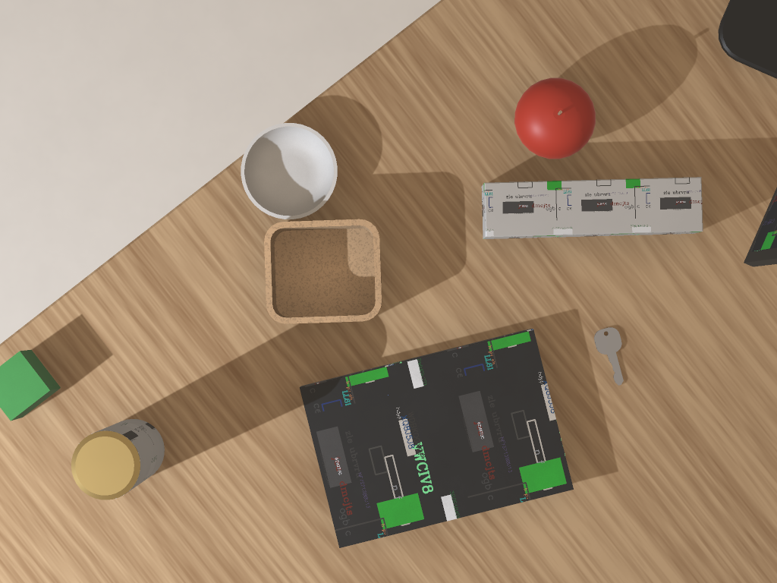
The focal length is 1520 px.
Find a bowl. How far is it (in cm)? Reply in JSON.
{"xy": [289, 171], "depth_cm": 129.1}
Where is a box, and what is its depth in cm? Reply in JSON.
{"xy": [592, 208], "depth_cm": 125.6}
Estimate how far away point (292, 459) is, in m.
1.292
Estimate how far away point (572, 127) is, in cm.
123.6
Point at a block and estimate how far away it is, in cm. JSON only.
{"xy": [24, 384], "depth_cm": 125.2}
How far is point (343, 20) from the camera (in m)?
2.119
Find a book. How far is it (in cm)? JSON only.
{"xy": [436, 438], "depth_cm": 126.9}
